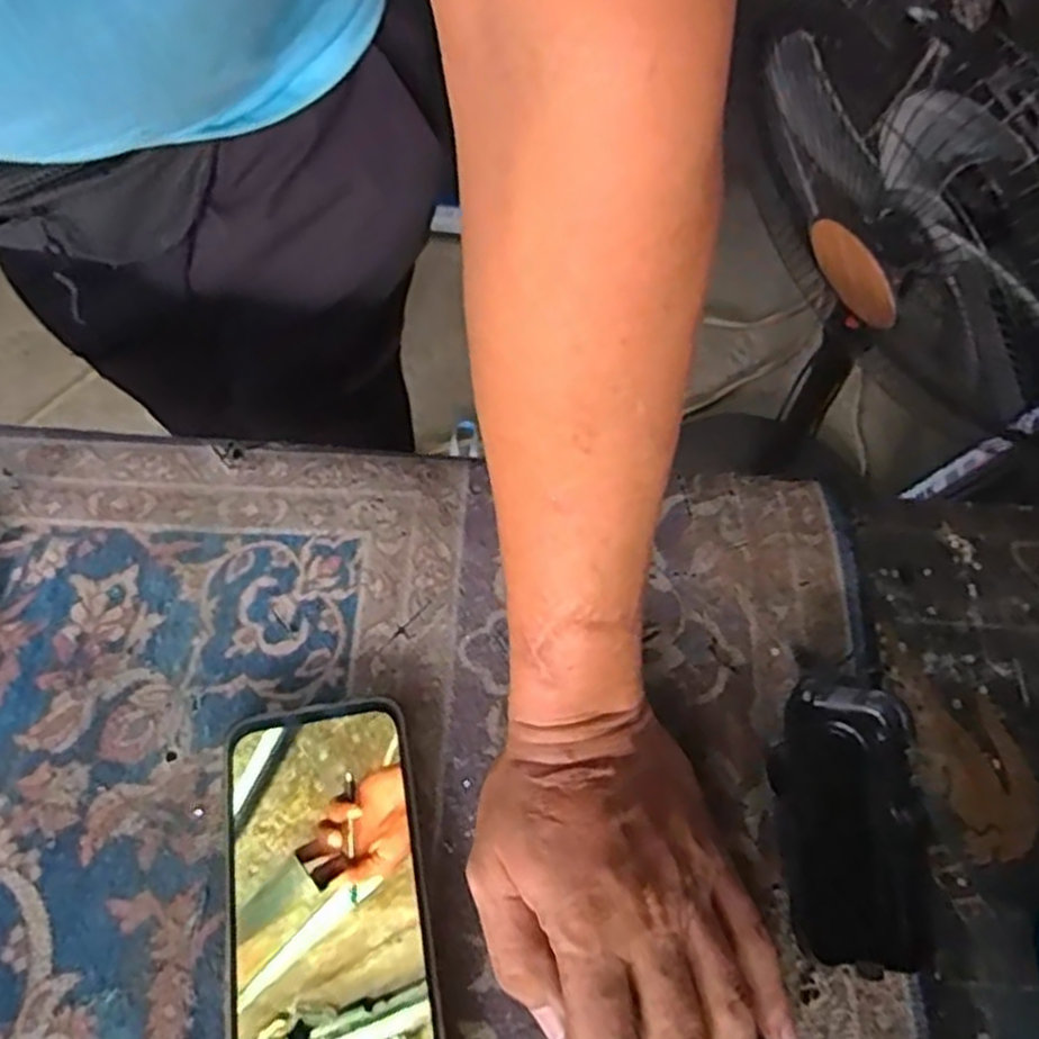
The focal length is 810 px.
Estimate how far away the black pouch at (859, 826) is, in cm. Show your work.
Opposite edges: (830, 682), (864, 964)
Actual span ~ 11.8 cm
Span in the image = sqrt((864 - 830)**2 + (964 - 682)**2) = 284 px
Depth = focal length * actual span / span in the image = 810 * 11.8 / 284 = 33.7 cm
